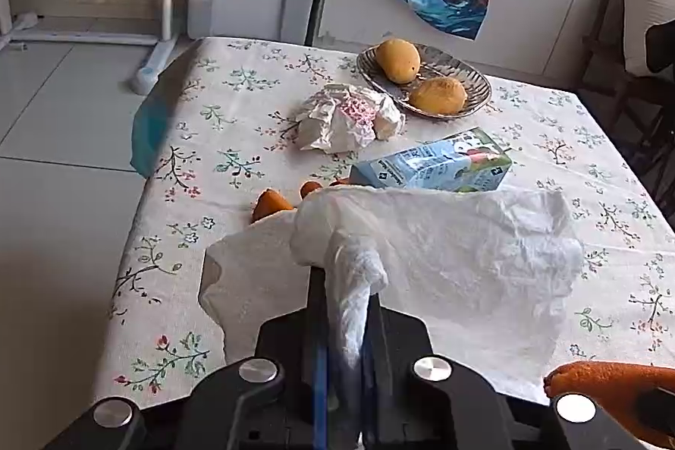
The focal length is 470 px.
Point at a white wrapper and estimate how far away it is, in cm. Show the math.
Position in the image: (342, 117)
Edges: (293, 118), (403, 118)
Span in pixels = 403 - 293 = 110 px
Physical span: about 9.9 cm
Distance = focal length * physical span / span in pixels = 470 * 9.9 / 110 = 42.3 cm
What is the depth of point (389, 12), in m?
1.32
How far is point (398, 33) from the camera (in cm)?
137.8
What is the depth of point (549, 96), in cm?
57.1
